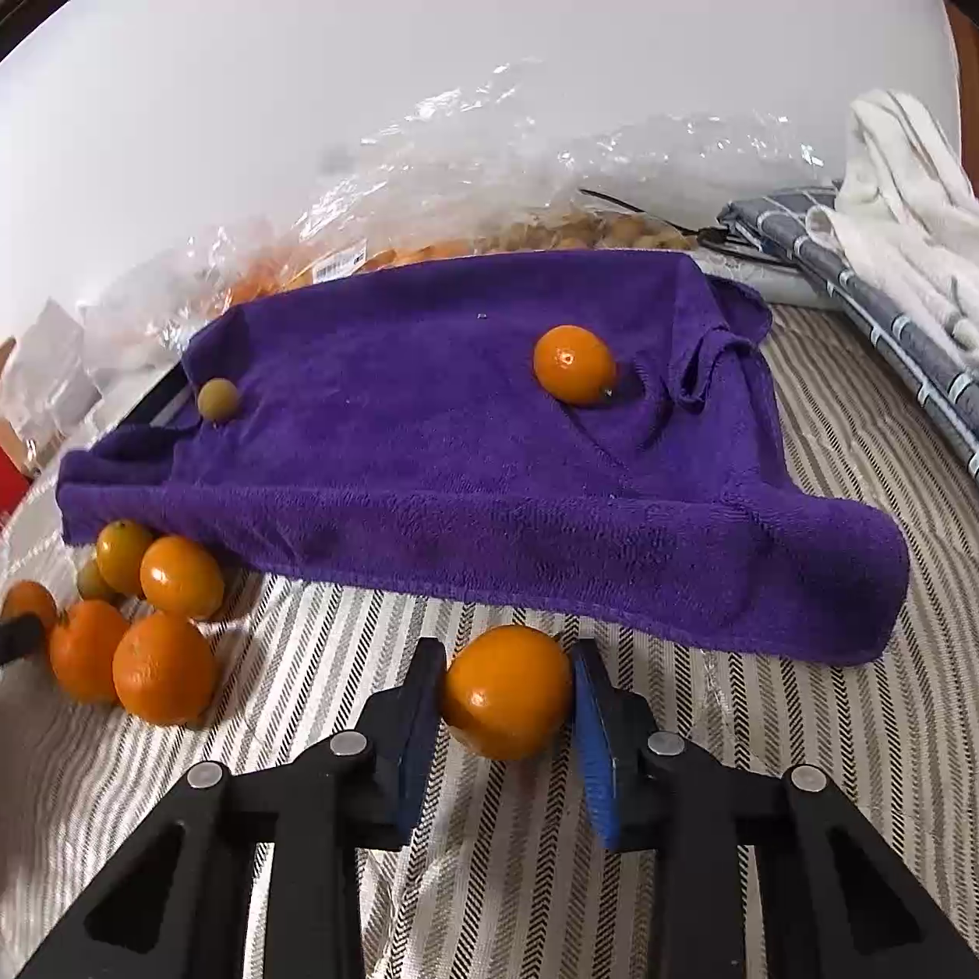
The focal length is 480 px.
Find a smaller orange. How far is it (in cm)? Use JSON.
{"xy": [507, 690], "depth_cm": 9.6}
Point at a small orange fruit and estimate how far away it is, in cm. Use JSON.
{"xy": [574, 365], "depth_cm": 17.7}
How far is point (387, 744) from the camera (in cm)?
7.7
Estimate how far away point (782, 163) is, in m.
0.219
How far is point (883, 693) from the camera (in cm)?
10.0
